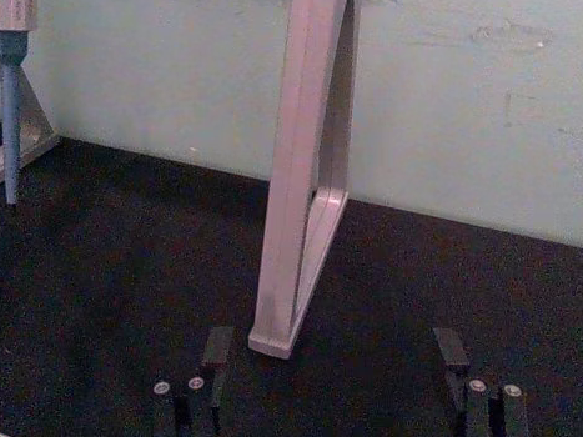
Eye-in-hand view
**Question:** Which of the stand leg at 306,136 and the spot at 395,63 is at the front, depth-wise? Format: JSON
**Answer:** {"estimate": "stand leg at 306,136"}

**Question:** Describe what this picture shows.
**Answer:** A pale triangular stand support rests on a black surface in front of a light wall, with part of a blue-tipped tool at the left and two dark gripper fingers at the bottom.

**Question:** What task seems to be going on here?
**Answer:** Unclear; perhaps handling a pipette on a stand

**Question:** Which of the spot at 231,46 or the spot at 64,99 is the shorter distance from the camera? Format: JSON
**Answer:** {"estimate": "spot at 231,46"}

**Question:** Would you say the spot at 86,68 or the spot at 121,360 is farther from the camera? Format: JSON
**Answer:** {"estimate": "spot at 86,68"}

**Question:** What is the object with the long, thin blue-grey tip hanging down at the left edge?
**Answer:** Looks like a pipette

